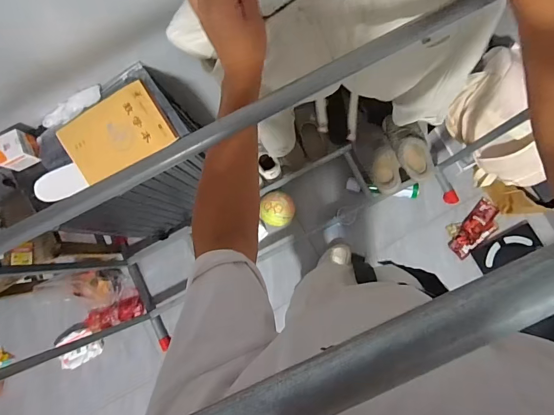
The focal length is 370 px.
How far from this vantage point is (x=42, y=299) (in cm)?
144.4

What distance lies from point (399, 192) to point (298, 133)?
49.0 cm

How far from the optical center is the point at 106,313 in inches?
64.62

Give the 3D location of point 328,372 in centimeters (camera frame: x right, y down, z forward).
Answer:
(2.6, 8.5, 18.8)

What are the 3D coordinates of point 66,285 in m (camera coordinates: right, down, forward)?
(-0.881, 0.326, 1.536)

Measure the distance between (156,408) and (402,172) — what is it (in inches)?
54.09

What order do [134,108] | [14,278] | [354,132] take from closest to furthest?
[354,132]
[134,108]
[14,278]

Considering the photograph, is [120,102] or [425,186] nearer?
[120,102]

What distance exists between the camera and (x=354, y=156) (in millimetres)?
1505

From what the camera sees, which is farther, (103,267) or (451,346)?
(103,267)

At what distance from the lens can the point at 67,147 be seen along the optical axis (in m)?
0.942

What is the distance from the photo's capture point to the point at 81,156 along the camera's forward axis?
37.17 inches

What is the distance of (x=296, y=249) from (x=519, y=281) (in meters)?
1.408

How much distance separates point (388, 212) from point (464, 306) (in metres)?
1.403

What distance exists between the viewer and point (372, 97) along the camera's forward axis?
93.7 centimetres

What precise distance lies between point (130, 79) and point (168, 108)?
142 millimetres

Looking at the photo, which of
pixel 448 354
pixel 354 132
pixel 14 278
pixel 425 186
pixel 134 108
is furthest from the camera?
pixel 425 186

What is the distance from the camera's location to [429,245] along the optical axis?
60.97 inches

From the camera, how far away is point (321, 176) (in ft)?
5.095

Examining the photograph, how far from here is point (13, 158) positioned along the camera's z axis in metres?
0.913

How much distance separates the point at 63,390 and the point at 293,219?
1.249 metres

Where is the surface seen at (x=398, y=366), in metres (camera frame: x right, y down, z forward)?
(0.060, 0.079, 0.182)

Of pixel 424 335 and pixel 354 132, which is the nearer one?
pixel 424 335
